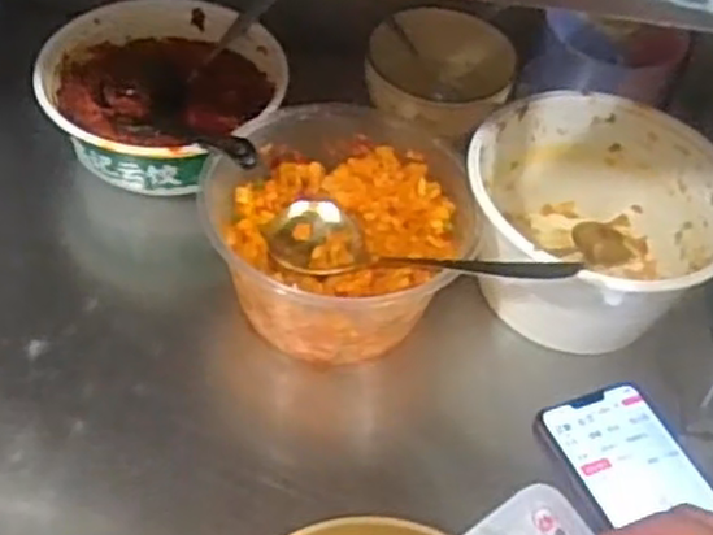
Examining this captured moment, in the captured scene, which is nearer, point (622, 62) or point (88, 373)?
point (88, 373)

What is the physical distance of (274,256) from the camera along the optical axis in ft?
2.01

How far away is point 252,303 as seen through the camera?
0.60 meters

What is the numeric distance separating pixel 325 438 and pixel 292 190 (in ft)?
0.56

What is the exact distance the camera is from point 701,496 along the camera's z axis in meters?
0.58

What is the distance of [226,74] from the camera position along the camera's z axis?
2.428ft

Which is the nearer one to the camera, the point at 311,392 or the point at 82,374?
the point at 82,374

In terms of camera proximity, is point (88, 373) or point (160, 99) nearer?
point (88, 373)

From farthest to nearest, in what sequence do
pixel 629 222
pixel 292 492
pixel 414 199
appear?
pixel 629 222, pixel 414 199, pixel 292 492

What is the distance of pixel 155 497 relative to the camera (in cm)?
55.5

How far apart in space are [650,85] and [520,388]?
9.98 inches

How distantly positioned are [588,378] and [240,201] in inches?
10.35

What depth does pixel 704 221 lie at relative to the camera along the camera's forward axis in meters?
0.65

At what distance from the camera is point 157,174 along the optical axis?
0.67 metres

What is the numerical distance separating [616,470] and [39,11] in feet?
1.80

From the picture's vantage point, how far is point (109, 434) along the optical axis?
1.885ft

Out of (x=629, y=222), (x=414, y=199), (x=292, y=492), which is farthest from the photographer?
(x=629, y=222)

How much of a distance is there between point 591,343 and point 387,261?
0.470 ft

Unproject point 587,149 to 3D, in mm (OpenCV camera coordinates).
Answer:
(162, -82, 698)

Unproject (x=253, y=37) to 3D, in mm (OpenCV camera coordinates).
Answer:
(-77, -174, 739)

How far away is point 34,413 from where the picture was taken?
1.923ft

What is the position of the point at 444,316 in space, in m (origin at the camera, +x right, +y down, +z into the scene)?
(0.060, 0.033, 0.676)

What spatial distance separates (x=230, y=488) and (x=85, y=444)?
8.9 cm
